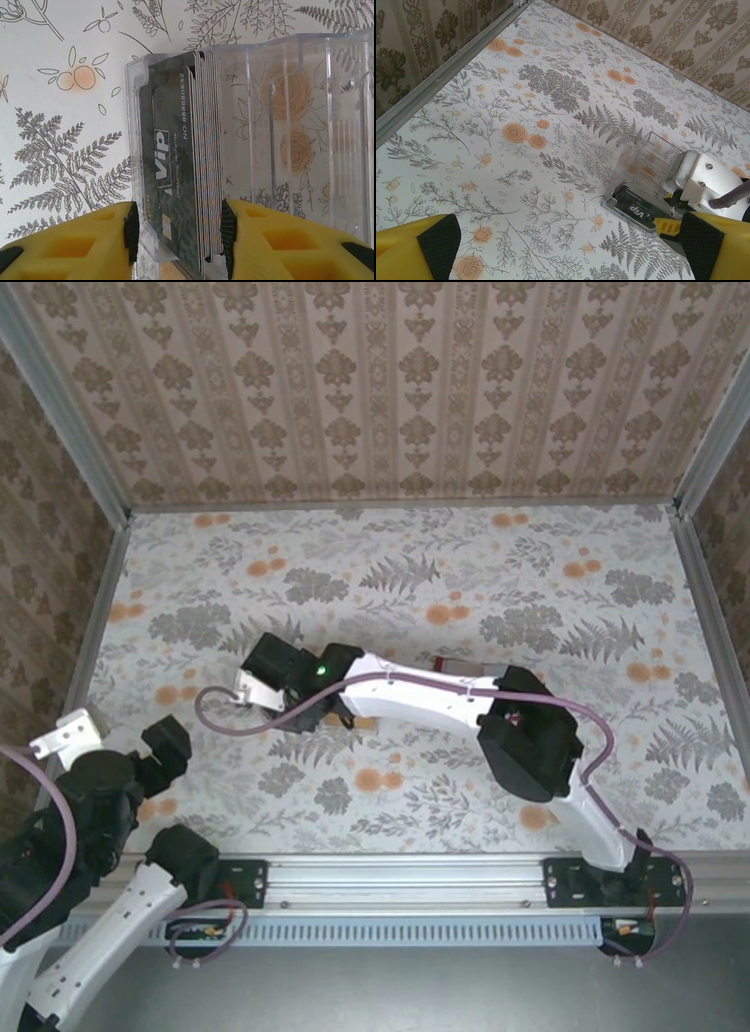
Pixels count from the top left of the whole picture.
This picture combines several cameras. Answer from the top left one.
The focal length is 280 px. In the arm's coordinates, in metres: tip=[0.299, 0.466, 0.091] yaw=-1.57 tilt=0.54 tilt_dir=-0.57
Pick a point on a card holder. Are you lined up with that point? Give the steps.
Card holder: pixel (305, 143)
Where the gripper would land: (148, 178)
Offset right in the image ~ 0.114 m
Offset up in the image ~ 0.010 m
Image right, in the arm's axes = (cos(yaw), sin(yaw)) = (cos(-1.57), sin(-1.57)) = (0.001, -1.000)
Image up, in the arm's axes = (-sin(yaw), cos(yaw)) = (1.000, 0.001)
Move = offset right * image right + offset up * image up = 0.114 * (0.001, -1.000) + 0.010 * (1.000, 0.001) = (0.010, -0.114) m
Goal = tip + move = (0.299, 0.466) + (0.010, -0.114) = (0.309, 0.352) m
Distance to move = sqrt(0.010**2 + (-0.114)**2) = 0.114 m
Lined up (within 0.02 m)? 0.114 >= 0.02, so no
